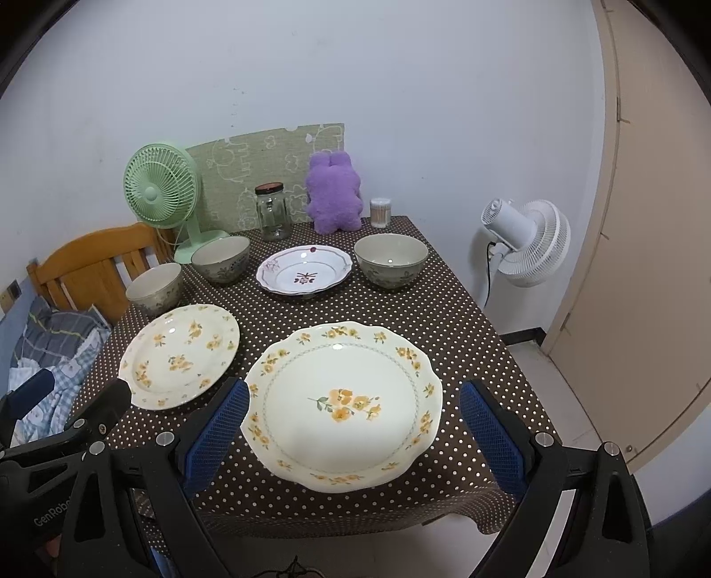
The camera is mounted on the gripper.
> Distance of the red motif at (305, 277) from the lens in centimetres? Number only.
50.0
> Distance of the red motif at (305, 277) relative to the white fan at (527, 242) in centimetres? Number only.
61.3
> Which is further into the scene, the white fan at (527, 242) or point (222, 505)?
white fan at (527, 242)
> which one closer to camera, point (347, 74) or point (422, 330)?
point (422, 330)
